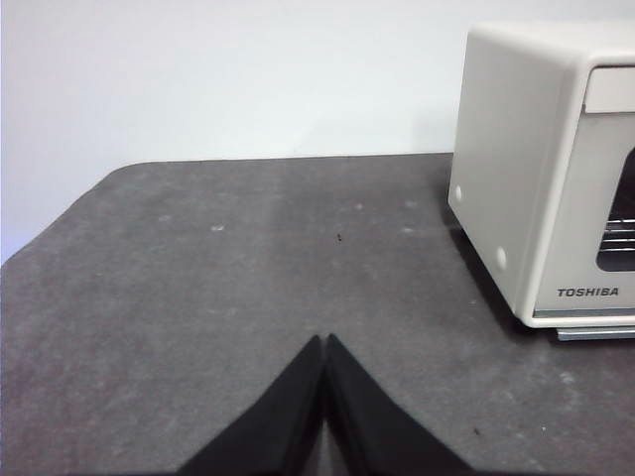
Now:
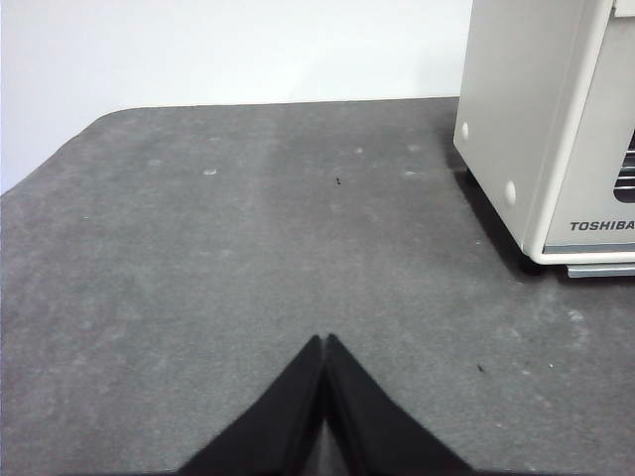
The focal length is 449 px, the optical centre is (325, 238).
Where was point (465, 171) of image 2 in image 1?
[460, 229]
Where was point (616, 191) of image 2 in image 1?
[599, 260]
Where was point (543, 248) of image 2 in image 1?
[533, 312]
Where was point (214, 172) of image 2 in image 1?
[222, 227]
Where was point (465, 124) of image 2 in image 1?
[458, 188]
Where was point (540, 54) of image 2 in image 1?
[523, 136]
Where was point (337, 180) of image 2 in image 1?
[339, 237]
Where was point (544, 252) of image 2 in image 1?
[534, 316]
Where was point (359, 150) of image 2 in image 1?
[359, 206]
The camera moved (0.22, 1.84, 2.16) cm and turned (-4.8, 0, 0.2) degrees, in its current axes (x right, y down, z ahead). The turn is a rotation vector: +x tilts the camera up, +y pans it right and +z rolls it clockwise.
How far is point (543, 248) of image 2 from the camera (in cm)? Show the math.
Match in image 1: (533, 312)
Lens distortion: small
Corrected for the turn = (533, 312) rotated by (4.8, 0, -0.2) degrees = (531, 273)
Shift in y = 273 - 248 = 25 px
Pixels from centre = 273 - 238 = 35 px
Depth = (focal length * move down - pixels from centre * move ahead) / shift = (449 * 1.84 - 35 * 2.16) / 25 = (826.16 - 75.6) / 25 = 750.56 / 25 = 30.0 cm
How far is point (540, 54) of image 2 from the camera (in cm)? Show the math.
Match in image 1: (523, 136)
Lens distortion: small
Corrected for the turn = (523, 136) rotated by (4.8, 0, -0.2) degrees = (527, 95)
Shift in y = 95 - 54 = 41 px
Pixels from centre = 95 - 238 = -143 px
Depth = (focal length * move down - pixels from centre * move ahead) / shift = (449 * 1.84 - (-143) * 2.16) / 41 = (826.16 - (-308.88)) / 41 = 1135.04 / 41 = 27.7 cm
